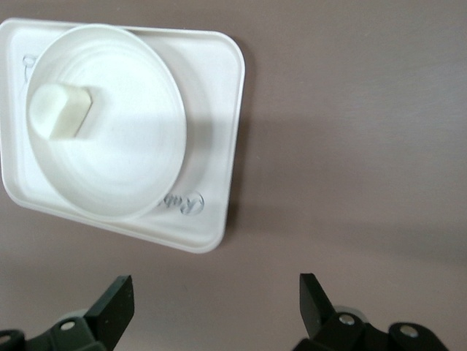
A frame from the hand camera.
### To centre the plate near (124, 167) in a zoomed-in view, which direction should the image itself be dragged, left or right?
Right.

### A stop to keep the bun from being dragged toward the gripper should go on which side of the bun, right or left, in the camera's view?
Right.

